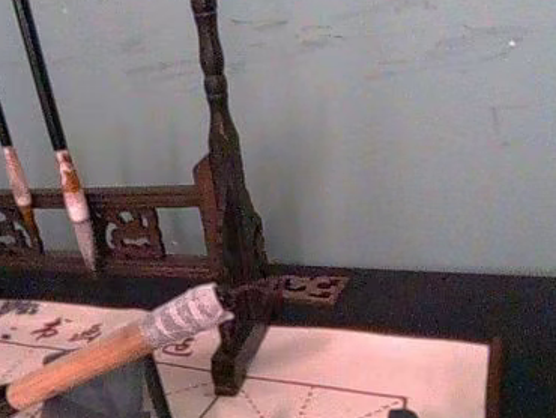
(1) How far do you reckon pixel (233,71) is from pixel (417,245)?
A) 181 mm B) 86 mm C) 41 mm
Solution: A
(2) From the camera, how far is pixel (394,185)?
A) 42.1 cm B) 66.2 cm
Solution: A
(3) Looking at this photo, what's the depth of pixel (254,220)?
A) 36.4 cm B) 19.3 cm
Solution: A
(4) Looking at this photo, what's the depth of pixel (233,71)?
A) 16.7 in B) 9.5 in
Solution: A
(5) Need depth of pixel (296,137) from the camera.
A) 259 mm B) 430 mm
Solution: B
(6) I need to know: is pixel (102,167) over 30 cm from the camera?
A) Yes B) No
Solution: A
